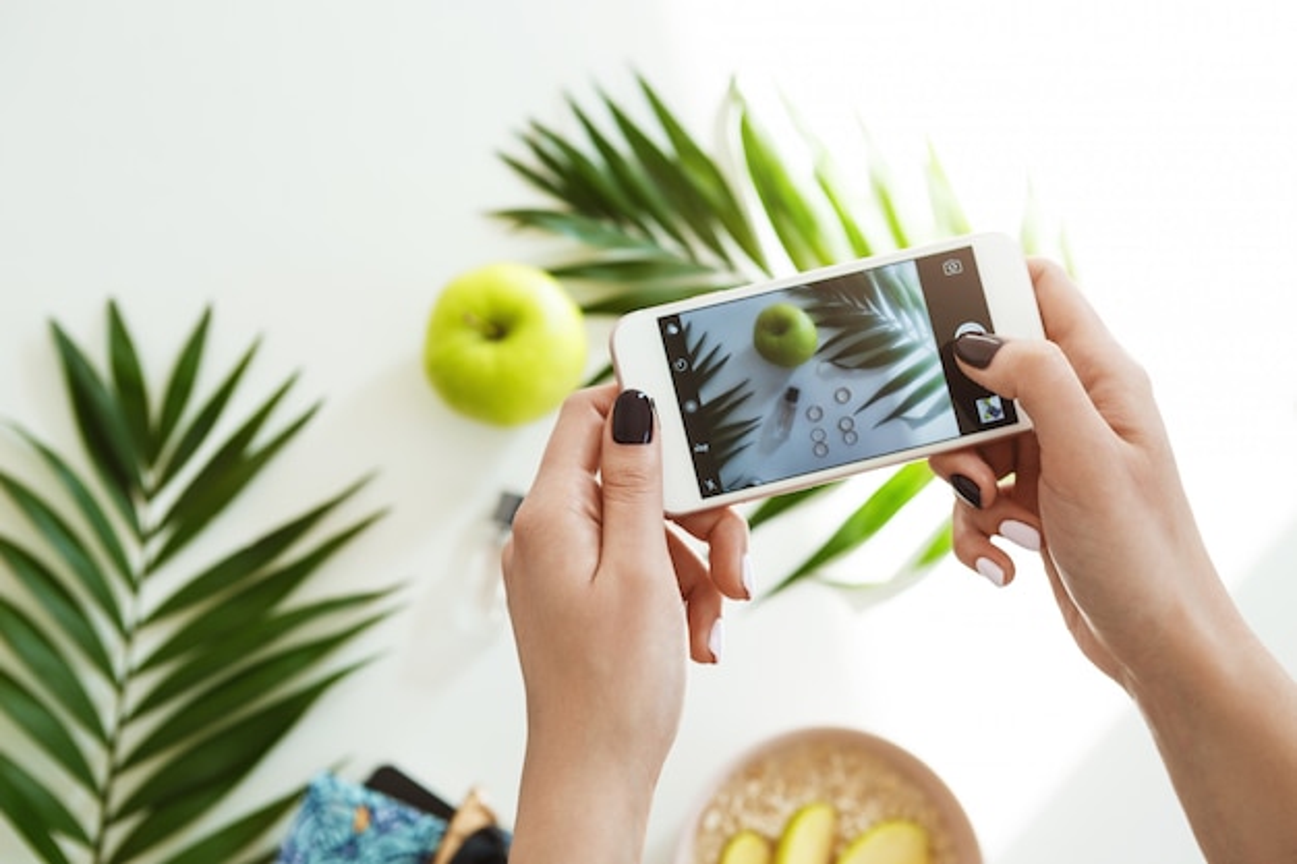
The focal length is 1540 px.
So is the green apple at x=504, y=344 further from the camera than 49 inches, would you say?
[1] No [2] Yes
[1]
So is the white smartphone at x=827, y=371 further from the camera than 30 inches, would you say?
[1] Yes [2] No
[2]
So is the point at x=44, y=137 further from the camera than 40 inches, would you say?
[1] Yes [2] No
[2]
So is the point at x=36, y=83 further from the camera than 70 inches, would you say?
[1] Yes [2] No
[2]
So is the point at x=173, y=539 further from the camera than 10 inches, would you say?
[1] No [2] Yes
[2]
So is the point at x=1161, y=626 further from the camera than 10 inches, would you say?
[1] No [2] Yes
[2]
